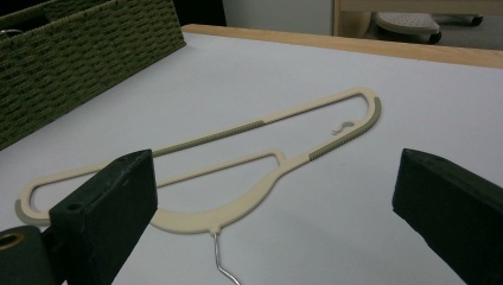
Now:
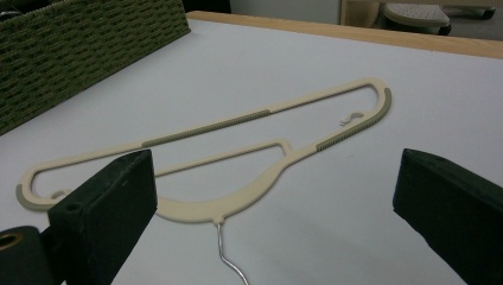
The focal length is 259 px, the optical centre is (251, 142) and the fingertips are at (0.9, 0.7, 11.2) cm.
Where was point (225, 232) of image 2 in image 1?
[221, 241]
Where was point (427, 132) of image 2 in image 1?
[417, 138]
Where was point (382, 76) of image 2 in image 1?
[372, 86]
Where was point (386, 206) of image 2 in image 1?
[383, 209]
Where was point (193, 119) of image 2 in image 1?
[190, 131]
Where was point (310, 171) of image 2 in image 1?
[303, 180]
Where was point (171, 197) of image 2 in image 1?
[168, 208]
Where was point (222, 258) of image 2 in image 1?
[218, 267]
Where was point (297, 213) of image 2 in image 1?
[292, 220]
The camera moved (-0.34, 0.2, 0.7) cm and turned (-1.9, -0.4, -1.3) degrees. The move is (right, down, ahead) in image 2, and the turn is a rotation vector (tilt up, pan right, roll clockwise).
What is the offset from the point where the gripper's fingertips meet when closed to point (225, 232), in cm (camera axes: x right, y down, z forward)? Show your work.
Same point in image 1: (221, 241)
Lens distortion: small
With the camera's turn undone = (221, 241) rotated by (1.9, 0.4, 1.3) degrees = (221, 231)
Parallax in x = 221 − 225 = -4 px, too small to triangulate
Estimated depth ≈ 19.8 cm
Right of the camera = (x − centre x) × depth ÷ focal length = (225 − 251) × 19.8 ÷ 259 = -2.0 cm
Down from the camera = (y − centre y) × depth ÷ focal length = (232 − 142) × 19.8 ÷ 259 = 6.9 cm
Offset = (right, down, depth) − fingertips = (-2.0, 6.9, 19.8) − (0.9, 0.7, 11.2) = (-2.9, 6.2, 8.6) cm
Is that point where the fingertips would close? no
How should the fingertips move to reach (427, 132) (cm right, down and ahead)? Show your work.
Same point in image 1: (417, 138)
Lens distortion: small
With the camera's turn undone = (417, 138) rotated by (1.9, 0.4, 1.3) degrees = (420, 133)
Parallax in x = 420 − 427 = -7 px, too small to triangulate
Estimated depth ≈ 23.4 cm
Right of the camera ≈ 16.1 cm
Down from the camera ≈ -0.9 cm
Offset = (right, down, depth) − fingertips = (16.1, -0.9, 23.4) − (0.9, 0.7, 11.2) = (15.2, -1.6, 12.2) cm
Is that point where the fingertips would close? no
